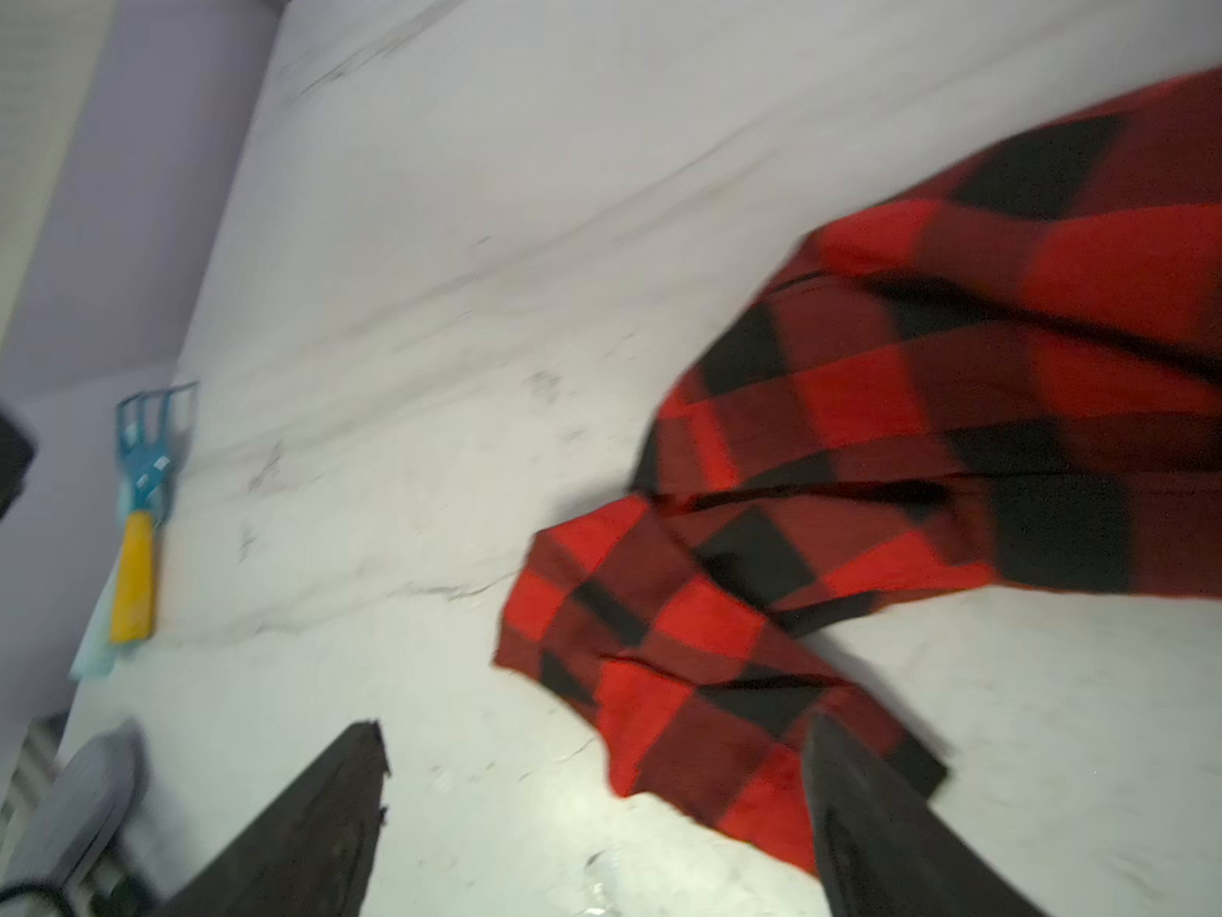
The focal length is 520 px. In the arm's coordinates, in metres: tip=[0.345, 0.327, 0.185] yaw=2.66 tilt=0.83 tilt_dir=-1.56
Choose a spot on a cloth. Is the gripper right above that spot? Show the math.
Cloth: pixel (1021, 386)
Going straight down, the gripper lands at: (734, 659)
Gap right in the picture ≈ 0.108 m
Gap up in the picture ≈ 0.093 m
Picture right, in the arm's axes = (cos(yaw), sin(yaw)) = (cos(2.66), sin(2.66)) = (-0.886, 0.463)
Picture up, in the arm's axes = (-sin(yaw), cos(yaw)) = (-0.463, -0.886)
Move = gap right · picture right + gap up · picture up = 0.108 · (-0.886, 0.463) + 0.093 · (-0.463, -0.886) = (-0.139, -0.032) m
Target = tip + move = (0.345, 0.327) + (-0.139, -0.032) = (0.206, 0.295) m
Length of the move = √((-0.139)² + (-0.032)²) = 0.143 m
Lined up (within 0.02 m)? 0.143 ≥ 0.02, so no
